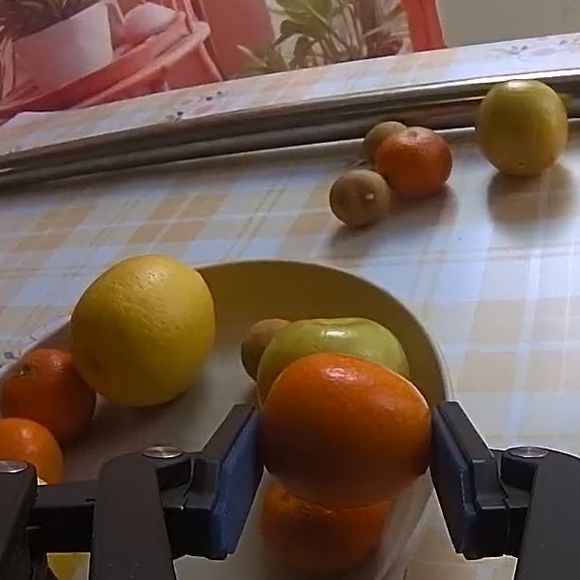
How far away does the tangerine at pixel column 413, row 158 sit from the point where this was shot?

335 millimeters

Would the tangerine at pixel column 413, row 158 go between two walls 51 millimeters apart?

yes

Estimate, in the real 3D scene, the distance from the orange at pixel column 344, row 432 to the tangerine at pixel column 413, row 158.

228 millimeters

